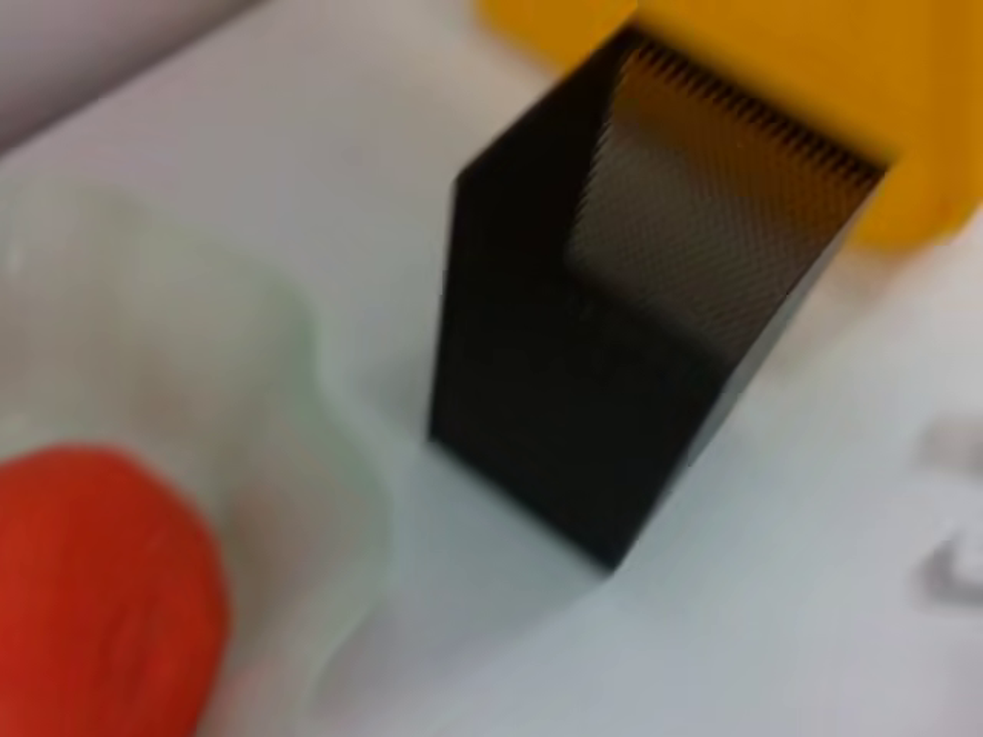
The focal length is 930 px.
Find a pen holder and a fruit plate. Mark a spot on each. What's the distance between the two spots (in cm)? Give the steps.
Pen holder: at (615, 353), depth ≈ 20.7 cm
Fruit plate: at (292, 384), depth ≈ 25.9 cm
Gap in the image plane ≈ 8.2 cm
Depth gap = 25.9 - 20.7 = 5.2 cm
Distance = √(gap in the image plane² + depth gap²) = √(8.2² + 5.2²) = 9.7 cm
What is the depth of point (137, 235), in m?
0.26
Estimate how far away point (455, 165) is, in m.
0.34
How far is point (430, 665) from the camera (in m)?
0.25
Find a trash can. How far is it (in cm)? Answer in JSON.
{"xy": [860, 79], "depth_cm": 29.3}
